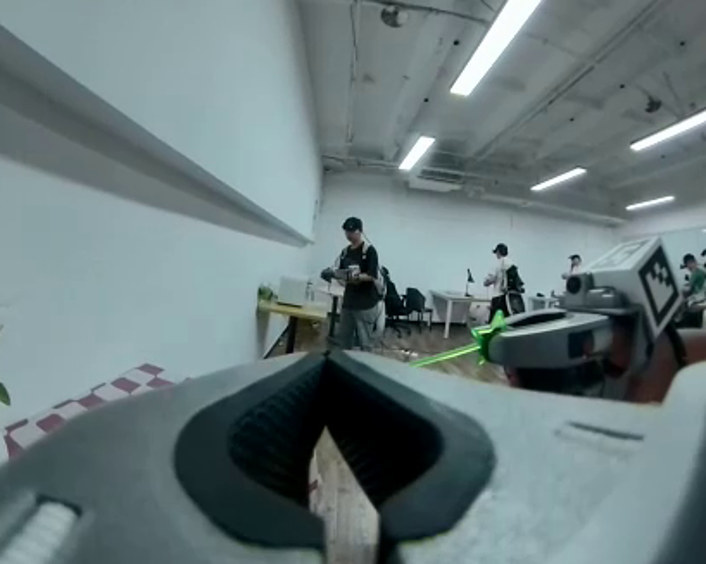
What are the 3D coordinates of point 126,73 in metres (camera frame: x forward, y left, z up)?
(0.309, 0.468, 0.414)

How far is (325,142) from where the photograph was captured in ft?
12.659

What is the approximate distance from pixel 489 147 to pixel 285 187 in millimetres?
3732

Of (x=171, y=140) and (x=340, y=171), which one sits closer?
(x=171, y=140)

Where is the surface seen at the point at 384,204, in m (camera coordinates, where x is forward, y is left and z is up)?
(4.905, -0.624, 1.498)

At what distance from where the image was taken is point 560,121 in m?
2.994

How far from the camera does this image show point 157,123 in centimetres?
46.1

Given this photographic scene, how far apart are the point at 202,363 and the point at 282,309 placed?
0.974 m

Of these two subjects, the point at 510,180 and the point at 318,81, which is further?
the point at 510,180

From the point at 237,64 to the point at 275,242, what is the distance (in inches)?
72.50

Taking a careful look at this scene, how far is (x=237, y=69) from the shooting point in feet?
2.494

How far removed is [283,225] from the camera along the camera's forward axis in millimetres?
2269

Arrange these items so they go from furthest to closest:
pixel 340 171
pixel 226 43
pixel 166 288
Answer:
pixel 340 171 > pixel 166 288 > pixel 226 43

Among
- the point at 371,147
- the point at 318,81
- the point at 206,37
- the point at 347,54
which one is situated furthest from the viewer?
the point at 371,147

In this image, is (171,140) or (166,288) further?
(166,288)

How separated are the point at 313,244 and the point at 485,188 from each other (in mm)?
3589

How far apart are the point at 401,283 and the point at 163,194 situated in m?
4.652

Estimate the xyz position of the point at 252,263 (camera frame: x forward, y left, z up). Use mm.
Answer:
(1919, 771, 132)

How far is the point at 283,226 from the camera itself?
7.748 ft

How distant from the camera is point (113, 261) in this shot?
583 mm

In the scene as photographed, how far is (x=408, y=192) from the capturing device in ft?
16.044

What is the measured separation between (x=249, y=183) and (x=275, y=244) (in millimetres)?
1350

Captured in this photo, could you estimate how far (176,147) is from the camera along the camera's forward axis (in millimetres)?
564
